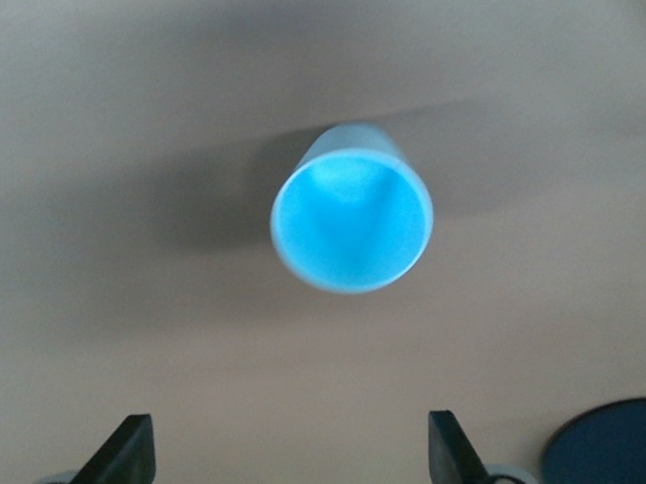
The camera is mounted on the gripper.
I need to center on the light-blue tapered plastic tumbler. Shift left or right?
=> Right
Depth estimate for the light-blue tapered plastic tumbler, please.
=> Around 29.9 centimetres
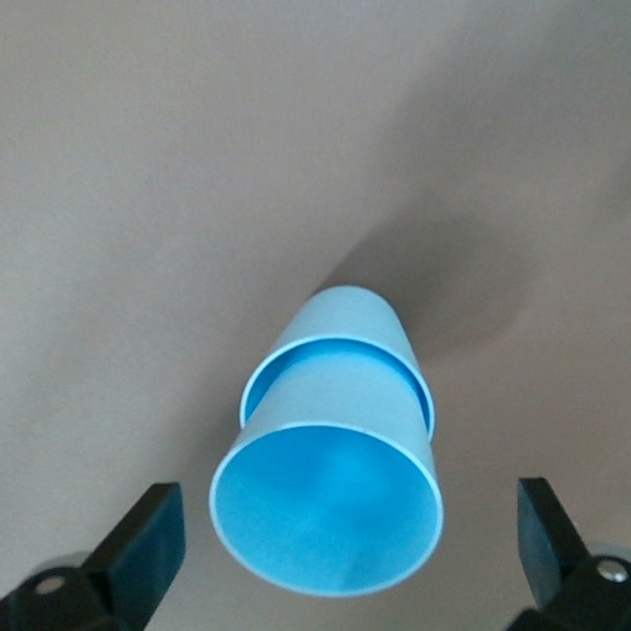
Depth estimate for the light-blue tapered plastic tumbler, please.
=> Around 19.2 centimetres
